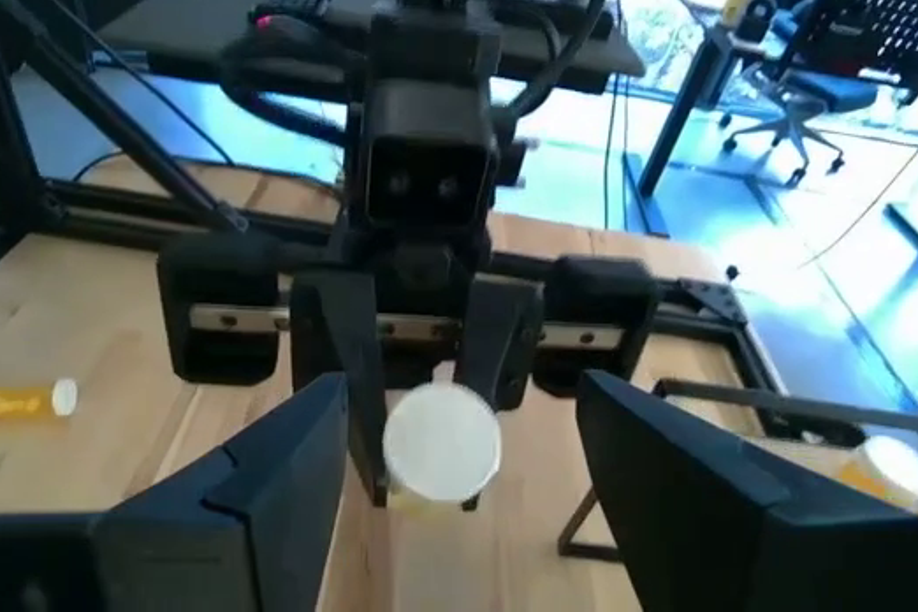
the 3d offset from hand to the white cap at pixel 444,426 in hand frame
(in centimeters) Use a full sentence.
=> Using the gripper's own axes, the move from the fingertips to the white cap at pixel 444,426 is 0.4 centimetres left, 2.4 centimetres down and 2.6 centimetres forward.
